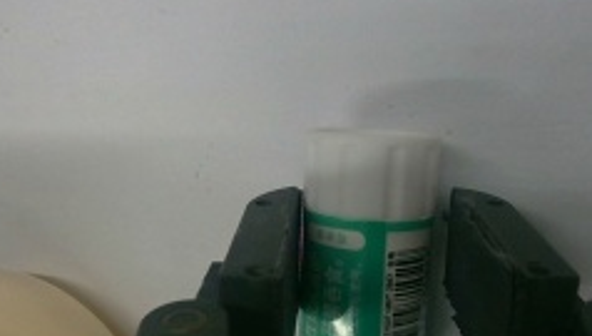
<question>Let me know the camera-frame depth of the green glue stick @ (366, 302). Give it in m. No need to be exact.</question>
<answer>About 0.08 m.</answer>
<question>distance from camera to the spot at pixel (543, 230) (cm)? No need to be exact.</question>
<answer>About 10 cm.</answer>
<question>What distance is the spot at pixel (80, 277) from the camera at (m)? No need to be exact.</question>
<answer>About 0.15 m.</answer>
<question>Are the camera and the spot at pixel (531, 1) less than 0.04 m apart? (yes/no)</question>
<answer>No.</answer>
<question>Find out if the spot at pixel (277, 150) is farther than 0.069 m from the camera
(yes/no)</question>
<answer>Yes.</answer>
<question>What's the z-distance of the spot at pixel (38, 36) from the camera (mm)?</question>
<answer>About 145 mm.</answer>
